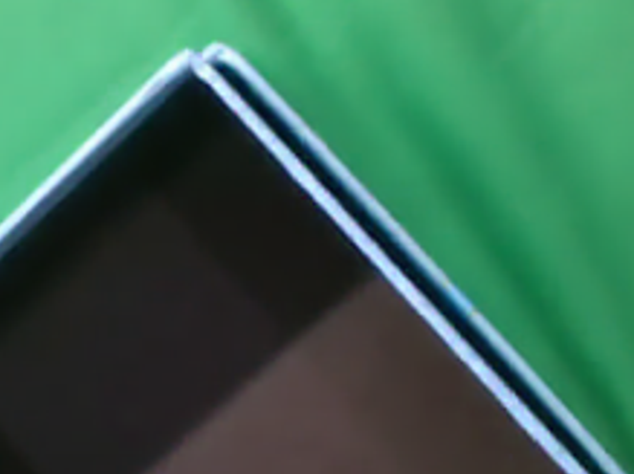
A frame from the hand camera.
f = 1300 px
the surface at (x=592, y=140) camera range: 12.8in
the surface at (x=105, y=460) observed depth: 12.8in
the surface at (x=592, y=140) distance from the surface at (x=406, y=111): 1.8in
the surface at (x=429, y=223) z-depth: 12.8in
distance camera to the surface at (x=392, y=221): 12.0in
the surface at (x=406, y=111) camera depth: 12.8in
depth reading for the surface at (x=36, y=154): 12.9in
line length the surface at (x=36, y=154) to the surface at (x=392, y=221): 3.7in
